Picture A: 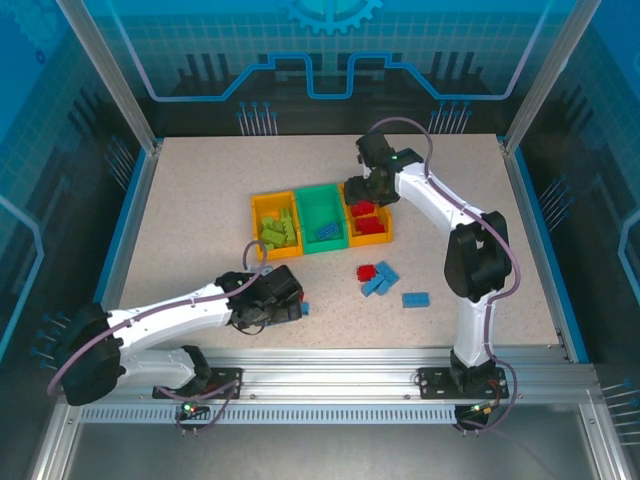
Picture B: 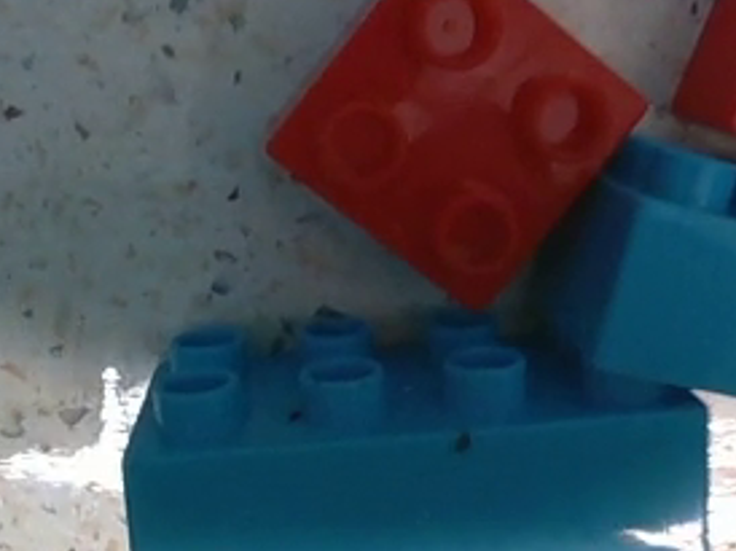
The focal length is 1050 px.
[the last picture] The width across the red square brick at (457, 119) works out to 1.2 inches.
